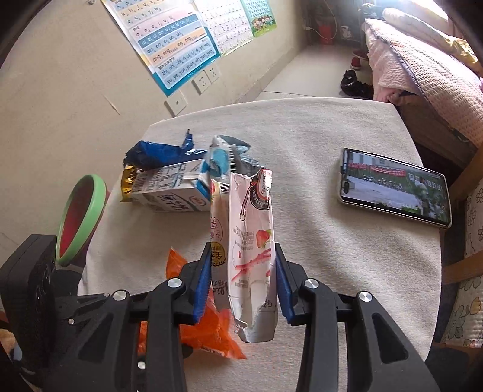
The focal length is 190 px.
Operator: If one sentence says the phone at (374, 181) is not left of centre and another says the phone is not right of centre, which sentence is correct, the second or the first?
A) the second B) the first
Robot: B) the first
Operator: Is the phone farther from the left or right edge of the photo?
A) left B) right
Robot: A) left
